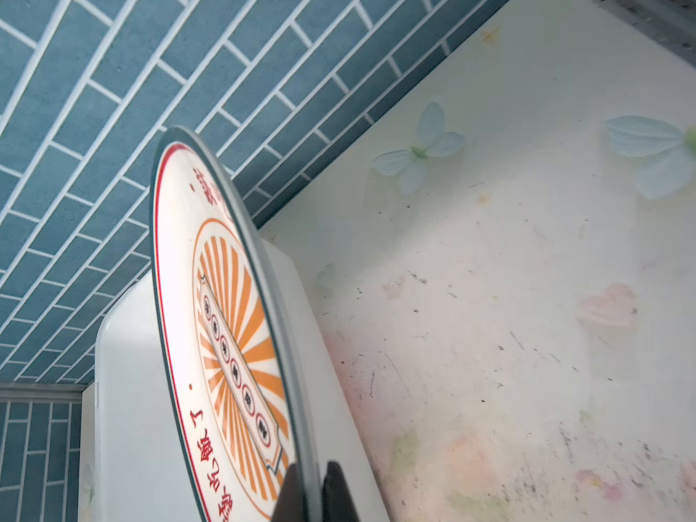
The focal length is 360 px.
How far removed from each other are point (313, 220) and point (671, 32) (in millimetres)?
409

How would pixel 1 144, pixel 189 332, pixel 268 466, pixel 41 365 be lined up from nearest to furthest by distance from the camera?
pixel 268 466
pixel 189 332
pixel 1 144
pixel 41 365

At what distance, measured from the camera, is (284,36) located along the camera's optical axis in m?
0.408

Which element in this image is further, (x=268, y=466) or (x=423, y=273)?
(x=423, y=273)

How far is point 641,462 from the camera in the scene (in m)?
0.286

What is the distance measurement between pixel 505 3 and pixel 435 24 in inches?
3.72

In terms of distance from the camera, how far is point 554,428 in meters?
0.318

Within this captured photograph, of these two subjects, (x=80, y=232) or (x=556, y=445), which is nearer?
(x=556, y=445)

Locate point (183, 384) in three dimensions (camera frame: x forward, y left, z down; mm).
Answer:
(185, 90, 64)

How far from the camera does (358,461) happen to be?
350 millimetres

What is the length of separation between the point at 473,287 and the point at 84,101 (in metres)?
0.460

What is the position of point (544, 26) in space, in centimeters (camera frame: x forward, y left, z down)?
(42.9, -21.1, -23.9)

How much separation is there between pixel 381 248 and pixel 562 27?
28.8 cm

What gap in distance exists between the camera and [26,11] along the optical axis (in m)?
0.300

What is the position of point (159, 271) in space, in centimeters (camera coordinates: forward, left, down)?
(18.0, 10.0, 0.6)

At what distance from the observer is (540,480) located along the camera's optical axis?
0.312 meters

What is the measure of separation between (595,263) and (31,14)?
21.44 inches

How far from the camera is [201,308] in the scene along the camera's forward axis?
162 millimetres

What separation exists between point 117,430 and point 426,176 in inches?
19.72

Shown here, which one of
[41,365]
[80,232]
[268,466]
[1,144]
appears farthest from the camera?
[41,365]

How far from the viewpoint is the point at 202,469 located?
0.171 m

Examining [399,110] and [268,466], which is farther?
[399,110]

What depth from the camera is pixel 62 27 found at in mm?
319
